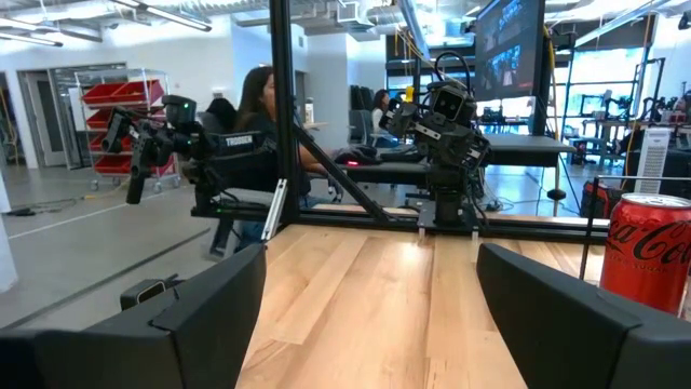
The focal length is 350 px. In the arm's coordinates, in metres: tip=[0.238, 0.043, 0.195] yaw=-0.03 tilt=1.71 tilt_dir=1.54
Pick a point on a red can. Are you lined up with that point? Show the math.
Red can: pixel (649, 239)
Where the gripper would land, going straight down: below the picture
Offset right in the picture ≈ 0.285 m
Offset up in the picture ≈ 0.215 m
Picture right, in the arm's axes = (cos(yaw), sin(yaw)) = (cos(-0.03), sin(-0.03)) = (1.000, -0.030)
Picture up, in the arm's axes = (-sin(yaw), cos(yaw)) = (0.030, 1.000)
Move = offset right × picture right + offset up × picture up = 0.285 × (1.000, -0.030) + 0.215 × (0.030, 1.000) = (0.291, 0.206) m
New position = tip + move = (0.238, 0.043) + (0.291, 0.206) = (0.529, 0.249) m
Length of the move = √(0.291² + 0.206²) = 0.357 m
Lined up (within 0.02 m)? 0.357 ≥ 0.02, so no
